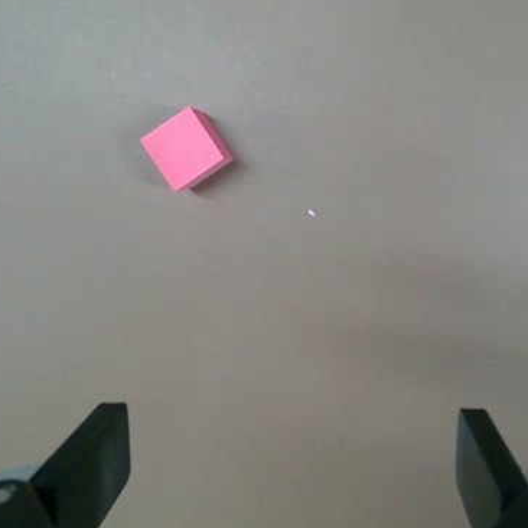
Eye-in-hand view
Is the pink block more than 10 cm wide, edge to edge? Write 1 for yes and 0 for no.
0
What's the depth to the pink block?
55.2 cm.
